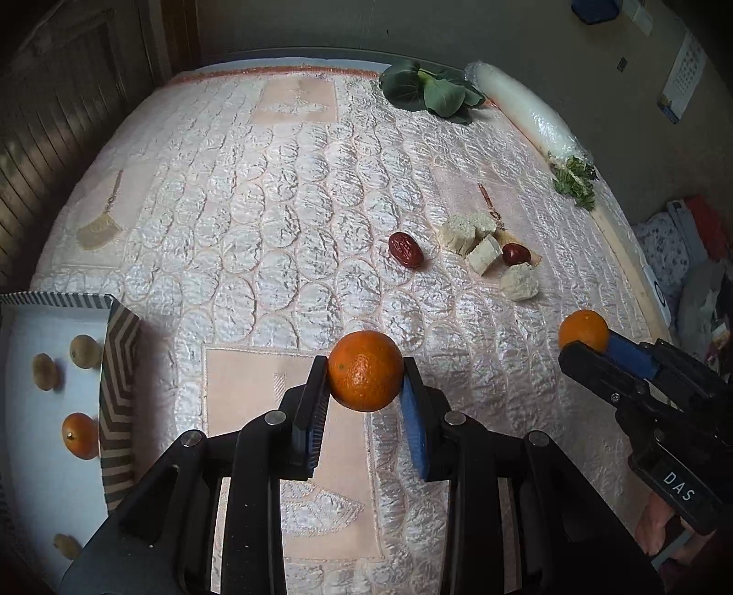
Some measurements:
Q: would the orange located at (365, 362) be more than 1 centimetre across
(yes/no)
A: Yes.
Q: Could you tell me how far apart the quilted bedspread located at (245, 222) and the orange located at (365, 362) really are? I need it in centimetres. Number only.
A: 15.4
